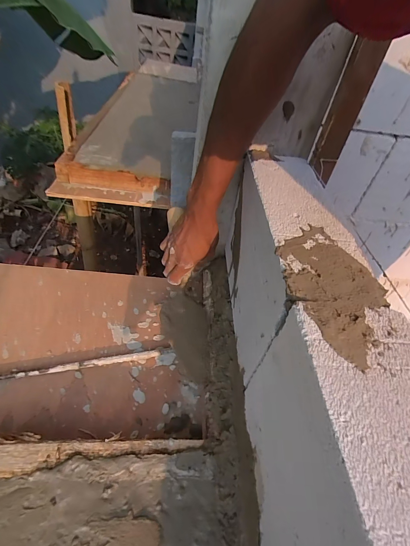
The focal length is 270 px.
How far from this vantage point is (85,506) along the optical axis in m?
0.30

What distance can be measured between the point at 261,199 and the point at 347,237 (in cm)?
10.7

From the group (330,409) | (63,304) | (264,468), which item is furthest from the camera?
(63,304)

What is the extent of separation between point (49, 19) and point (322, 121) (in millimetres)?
1873

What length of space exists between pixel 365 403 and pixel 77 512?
32.7 cm

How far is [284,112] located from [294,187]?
0.385 ft

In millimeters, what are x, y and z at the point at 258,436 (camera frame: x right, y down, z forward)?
(56, 172, 288)

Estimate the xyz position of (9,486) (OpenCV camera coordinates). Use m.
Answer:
(-0.220, 0.240, 0.307)

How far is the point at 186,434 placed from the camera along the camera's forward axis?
0.41m

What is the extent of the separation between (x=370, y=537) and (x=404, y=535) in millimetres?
17

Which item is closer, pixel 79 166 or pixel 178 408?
pixel 178 408

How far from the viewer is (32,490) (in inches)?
12.05

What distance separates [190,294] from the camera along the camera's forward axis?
24.13 inches

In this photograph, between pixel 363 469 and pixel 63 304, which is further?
pixel 63 304

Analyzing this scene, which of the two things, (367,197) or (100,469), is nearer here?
(100,469)

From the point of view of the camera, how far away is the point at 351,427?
16.1 cm

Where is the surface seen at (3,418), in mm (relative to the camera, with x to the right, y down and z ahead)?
(-292, 210, 395)

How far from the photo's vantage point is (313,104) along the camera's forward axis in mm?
393

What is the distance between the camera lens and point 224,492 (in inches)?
12.55

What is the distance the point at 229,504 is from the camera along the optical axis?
0.31 meters

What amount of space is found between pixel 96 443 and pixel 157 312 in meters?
0.26

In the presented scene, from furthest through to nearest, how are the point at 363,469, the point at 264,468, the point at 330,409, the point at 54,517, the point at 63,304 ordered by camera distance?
the point at 63,304 → the point at 54,517 → the point at 264,468 → the point at 330,409 → the point at 363,469

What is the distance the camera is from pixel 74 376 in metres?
0.45
